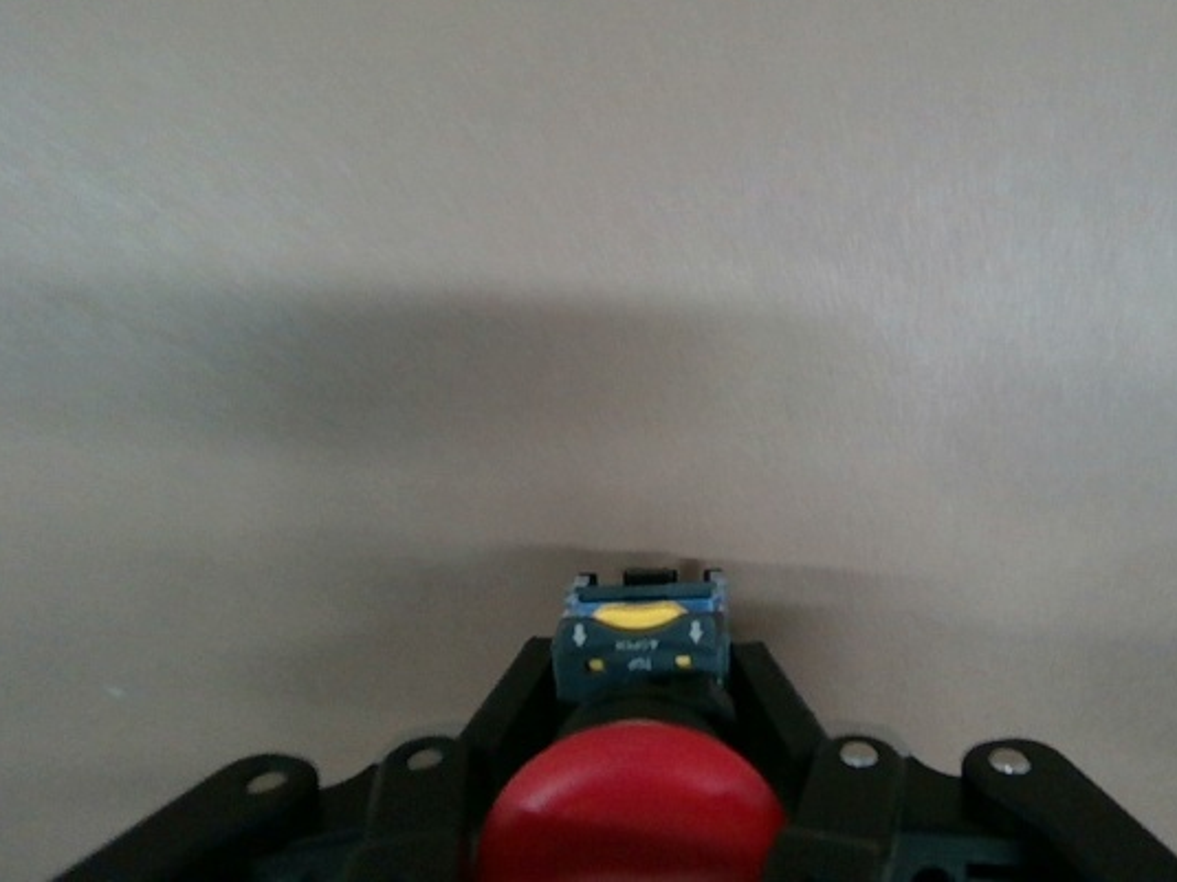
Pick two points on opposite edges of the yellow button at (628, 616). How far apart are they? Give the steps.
Real span ~ 1.4 cm
Edges: (595, 618), (683, 614)
Span in pixels = sqrt((683 - 595)**2 + (618 - 614)**2) = 88 px
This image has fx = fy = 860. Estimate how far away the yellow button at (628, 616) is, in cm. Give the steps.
Depth = focal length * real span / span in pixels = 860 * 1.4 / 88 = 13.7 cm
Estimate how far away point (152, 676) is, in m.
0.18
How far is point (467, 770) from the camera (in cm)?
11.2
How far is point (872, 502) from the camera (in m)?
0.18
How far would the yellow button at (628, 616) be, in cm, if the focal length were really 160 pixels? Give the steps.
Depth = focal length * real span / span in pixels = 160 * 1.4 / 88 = 2.5 cm
